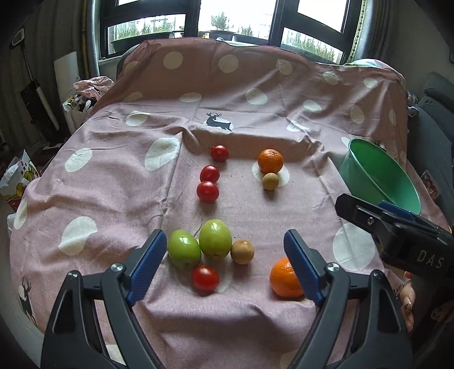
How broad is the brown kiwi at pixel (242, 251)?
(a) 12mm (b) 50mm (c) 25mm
c

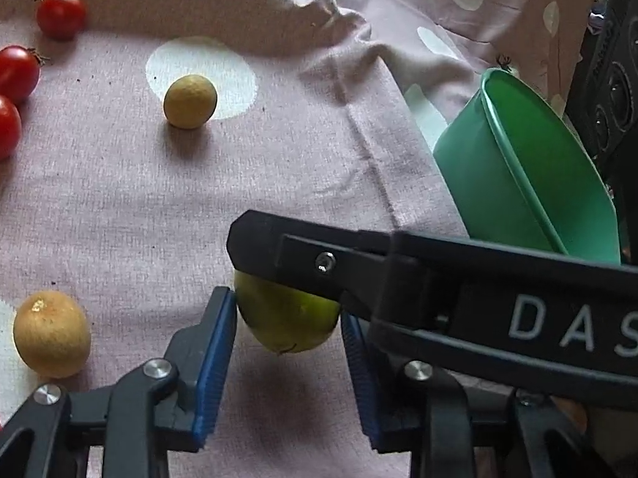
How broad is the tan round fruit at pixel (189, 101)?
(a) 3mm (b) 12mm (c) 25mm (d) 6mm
c

